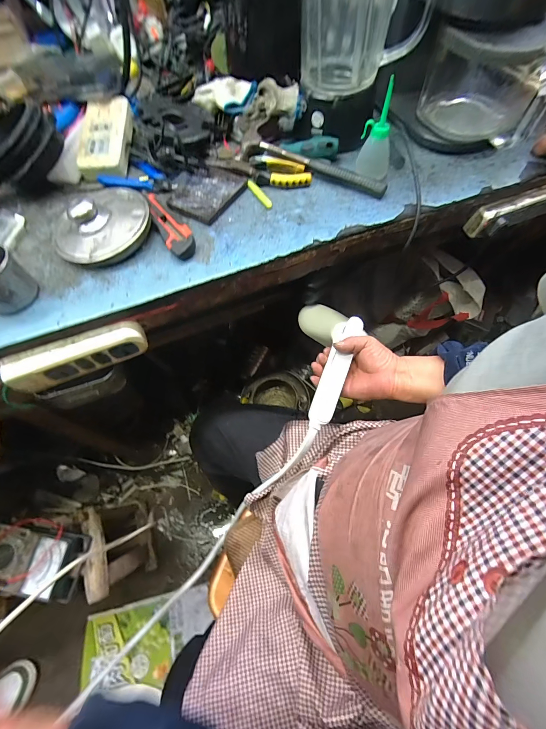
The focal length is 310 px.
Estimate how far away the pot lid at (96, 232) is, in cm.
42.9
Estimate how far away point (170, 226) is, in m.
0.44
